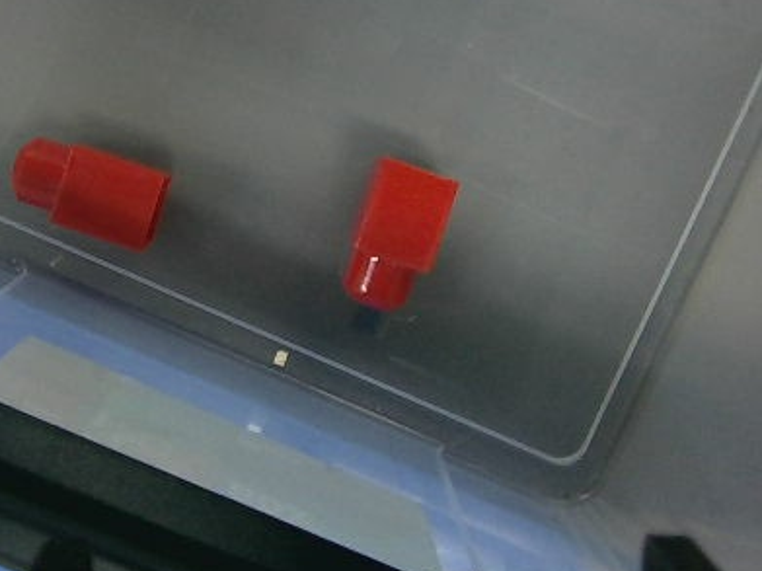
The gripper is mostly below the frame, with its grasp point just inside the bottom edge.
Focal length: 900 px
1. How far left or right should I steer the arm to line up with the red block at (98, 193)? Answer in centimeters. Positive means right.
-9.0
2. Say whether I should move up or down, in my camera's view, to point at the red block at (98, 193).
up
